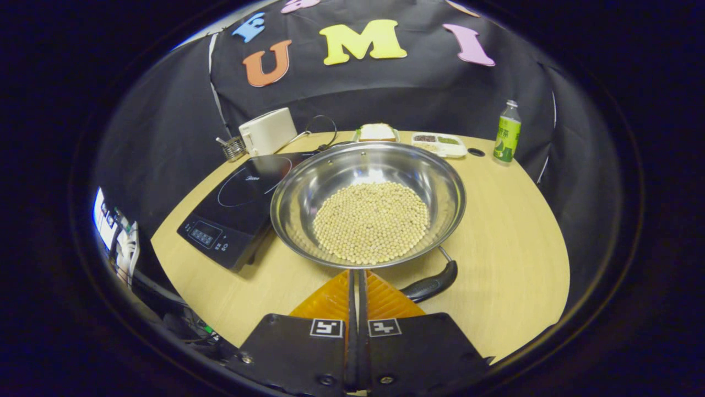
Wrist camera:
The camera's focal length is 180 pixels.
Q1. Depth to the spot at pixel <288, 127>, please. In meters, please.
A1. 0.621 meters

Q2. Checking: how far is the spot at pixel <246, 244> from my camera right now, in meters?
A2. 0.215 meters

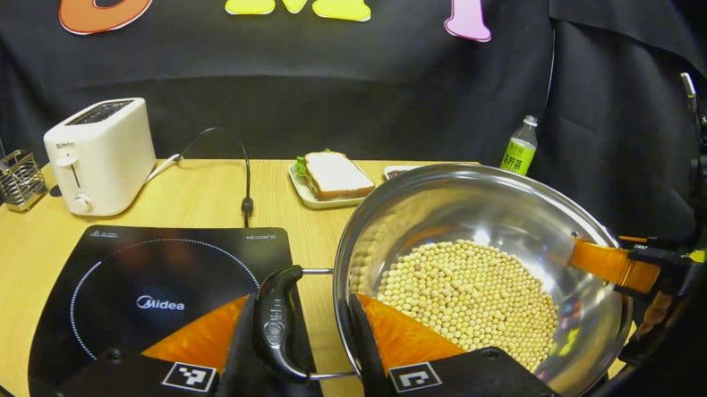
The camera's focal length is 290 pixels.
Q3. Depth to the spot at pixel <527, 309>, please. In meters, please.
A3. 0.209 meters

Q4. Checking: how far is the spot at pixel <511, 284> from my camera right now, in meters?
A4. 0.233 meters

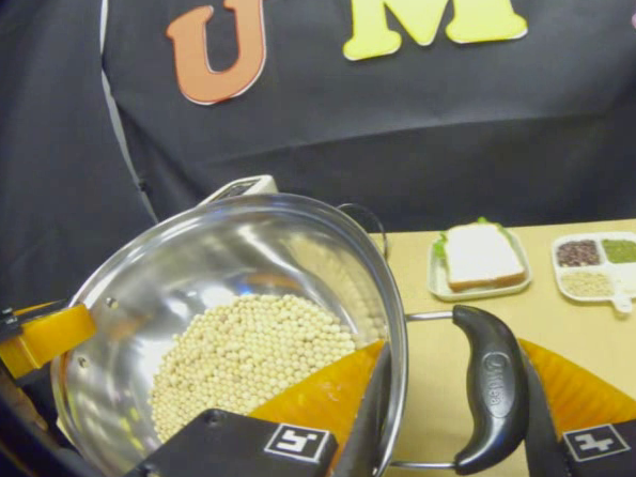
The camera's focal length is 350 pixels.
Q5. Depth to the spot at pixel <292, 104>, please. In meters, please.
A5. 0.690 meters

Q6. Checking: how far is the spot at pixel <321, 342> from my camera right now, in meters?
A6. 0.227 meters

